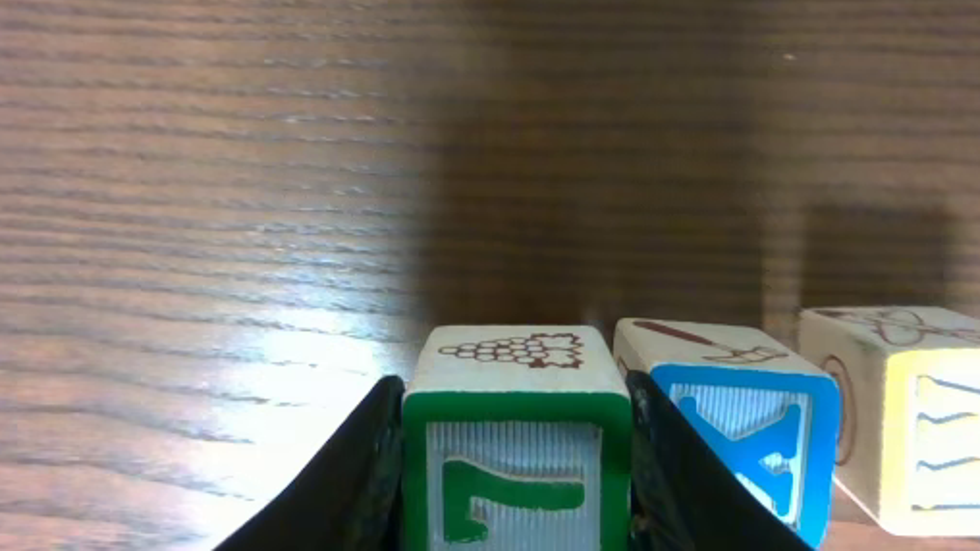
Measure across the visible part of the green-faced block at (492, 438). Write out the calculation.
Actual size ≈ 2.8 cm
Opposite edges: (406, 438), (629, 438)
Size in pixels = 629 - 406 = 223 px
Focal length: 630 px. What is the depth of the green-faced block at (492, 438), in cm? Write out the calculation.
Depth = focal length × actual size / size in pixels = 630 × 2.8 / 223 = 7.9 cm
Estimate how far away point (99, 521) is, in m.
0.13
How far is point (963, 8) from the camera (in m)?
0.12
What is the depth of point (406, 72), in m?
0.12
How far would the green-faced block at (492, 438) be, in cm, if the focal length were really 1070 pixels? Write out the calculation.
Depth = focal length × actual size / size in pixels = 1070 × 2.8 / 223 = 13.4 cm
